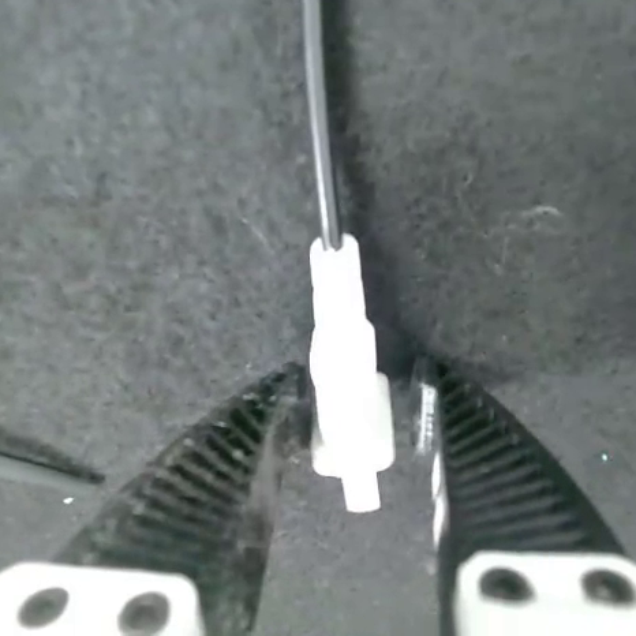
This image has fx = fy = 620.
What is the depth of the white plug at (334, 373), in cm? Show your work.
Physical span ≈ 1.1 cm
Edge pixels: (311, 374), (377, 372)
Span in the image = √((377 - 311)² + (374 - 372)²) = 66 px
Depth = focal length × physical span / span in the image = 620 × 1.1 / 66 = 10.3 cm
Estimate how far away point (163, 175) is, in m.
0.10
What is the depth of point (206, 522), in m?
0.09
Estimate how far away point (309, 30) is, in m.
0.08
